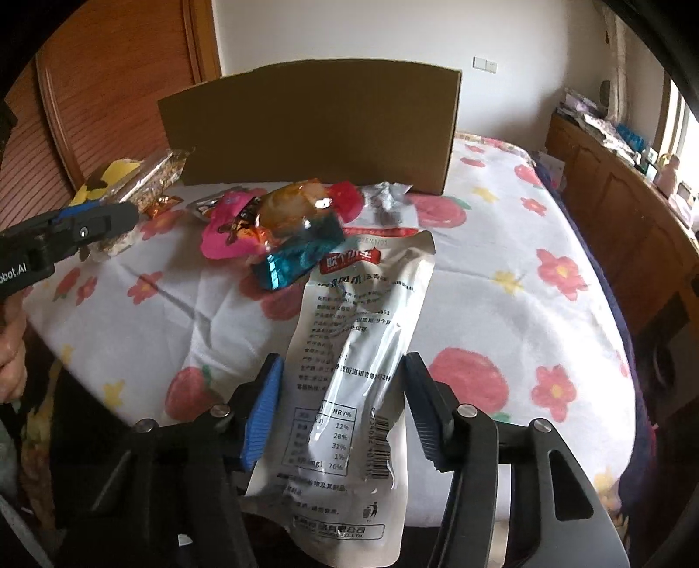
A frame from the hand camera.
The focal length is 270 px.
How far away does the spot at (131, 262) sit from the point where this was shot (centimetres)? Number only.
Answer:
19.1
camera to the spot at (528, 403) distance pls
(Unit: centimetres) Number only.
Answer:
10.8
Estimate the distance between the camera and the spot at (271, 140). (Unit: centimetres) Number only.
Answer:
22.1
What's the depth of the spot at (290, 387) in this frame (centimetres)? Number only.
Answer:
10.5
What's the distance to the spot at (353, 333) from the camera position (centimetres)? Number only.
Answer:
11.1
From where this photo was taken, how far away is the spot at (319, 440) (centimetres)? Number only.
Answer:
8.6
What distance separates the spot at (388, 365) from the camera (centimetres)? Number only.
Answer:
10.5
